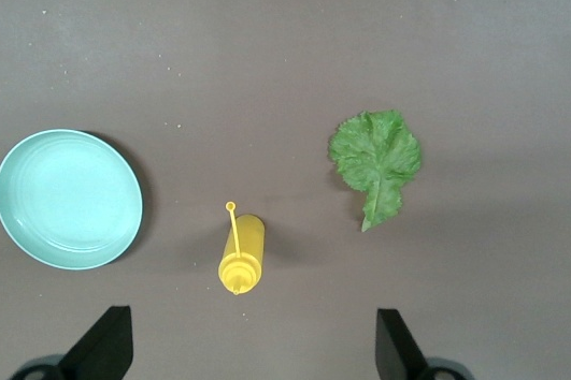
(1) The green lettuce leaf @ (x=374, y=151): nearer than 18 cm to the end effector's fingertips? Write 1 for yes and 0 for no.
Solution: 0
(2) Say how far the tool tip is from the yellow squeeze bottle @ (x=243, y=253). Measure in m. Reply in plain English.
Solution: Measured at the fingertips, my distance to the yellow squeeze bottle @ (x=243, y=253) is 0.302 m.
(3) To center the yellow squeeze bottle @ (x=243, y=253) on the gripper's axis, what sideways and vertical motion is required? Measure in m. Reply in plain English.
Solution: In the gripper's frame, pointing the fingers straight at the yellow squeeze bottle @ (x=243, y=253) calls for a shift of 0.033 m to the left and 0.071 m down.
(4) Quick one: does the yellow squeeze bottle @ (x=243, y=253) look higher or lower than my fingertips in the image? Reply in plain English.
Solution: The yellow squeeze bottle @ (x=243, y=253) is higher in the image.
